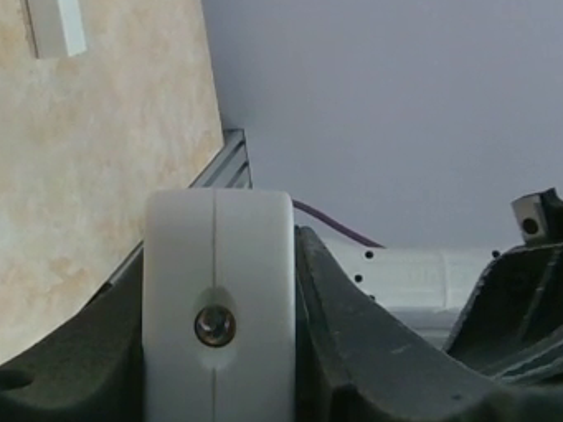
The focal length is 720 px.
pixel column 17, row 75 z distance from camera (millimeters): 453
pixel column 494, row 315 camera distance (millimeters): 235
greater camera distance (pixel column 104, row 51, pixel column 187, row 241): pixel column 104, row 51
estimated depth of pixel column 373, row 234 (millimeters): 945
